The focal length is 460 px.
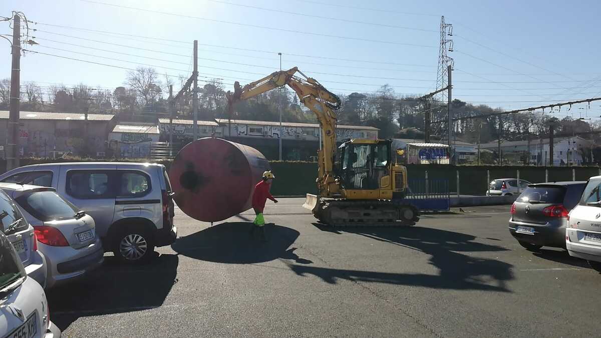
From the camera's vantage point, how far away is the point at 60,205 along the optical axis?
645 centimetres

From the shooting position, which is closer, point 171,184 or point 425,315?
point 425,315

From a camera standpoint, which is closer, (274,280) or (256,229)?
(274,280)

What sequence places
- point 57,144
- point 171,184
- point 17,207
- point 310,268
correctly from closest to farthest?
point 17,207
point 310,268
point 171,184
point 57,144

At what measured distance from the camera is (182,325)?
541 cm

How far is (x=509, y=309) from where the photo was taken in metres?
6.23

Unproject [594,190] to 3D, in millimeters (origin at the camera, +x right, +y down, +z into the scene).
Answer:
(5191, 372, 8164)

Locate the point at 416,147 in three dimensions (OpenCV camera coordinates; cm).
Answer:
(1170, -212, 4662)

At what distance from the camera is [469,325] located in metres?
5.52

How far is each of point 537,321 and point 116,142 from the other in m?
50.7

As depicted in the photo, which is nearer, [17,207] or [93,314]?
[17,207]

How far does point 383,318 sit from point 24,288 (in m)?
4.10

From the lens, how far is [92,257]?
259 inches

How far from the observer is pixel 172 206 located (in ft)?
30.9

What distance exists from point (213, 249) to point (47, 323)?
291 inches

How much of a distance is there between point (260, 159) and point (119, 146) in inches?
1558

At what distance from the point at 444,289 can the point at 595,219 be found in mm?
2864

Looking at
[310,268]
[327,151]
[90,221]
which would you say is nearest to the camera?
[90,221]

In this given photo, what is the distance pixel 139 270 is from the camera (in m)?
8.28

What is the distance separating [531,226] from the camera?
10305 millimetres

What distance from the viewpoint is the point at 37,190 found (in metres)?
6.22

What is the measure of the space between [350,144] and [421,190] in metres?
7.92

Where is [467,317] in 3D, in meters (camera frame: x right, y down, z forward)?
(2.11, 1.88, 5.85)
